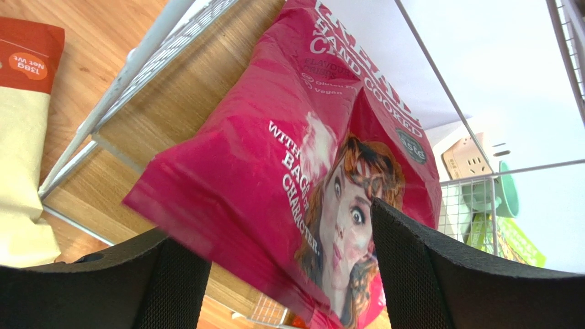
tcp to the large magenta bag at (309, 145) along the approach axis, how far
0.8 inches

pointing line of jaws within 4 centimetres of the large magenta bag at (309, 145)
Yes

